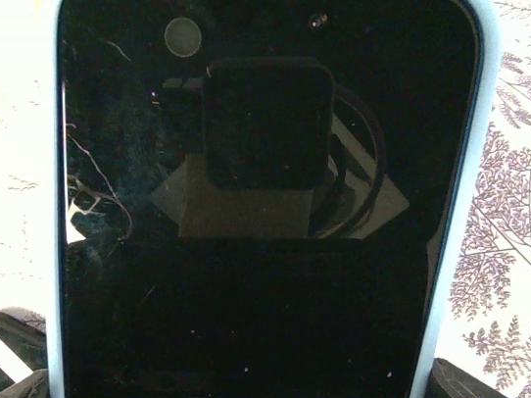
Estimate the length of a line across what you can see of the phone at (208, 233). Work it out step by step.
Physical size ≈ 6.9 cm
Opposite edges: (60, 233), (461, 235)
Apparent size = √((461 − 60)² + (235 − 233)²) = 401 px
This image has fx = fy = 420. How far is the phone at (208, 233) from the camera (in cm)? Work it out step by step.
Depth = focal length × physical size ÷ apparent size = 420 × 6.9 ÷ 401 = 7.2 cm
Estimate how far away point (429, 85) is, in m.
0.066
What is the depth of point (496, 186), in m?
0.236
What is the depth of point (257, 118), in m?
0.068
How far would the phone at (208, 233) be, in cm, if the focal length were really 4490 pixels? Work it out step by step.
Depth = focal length × physical size ÷ apparent size = 4490 × 6.9 ÷ 401 = 77.3 cm
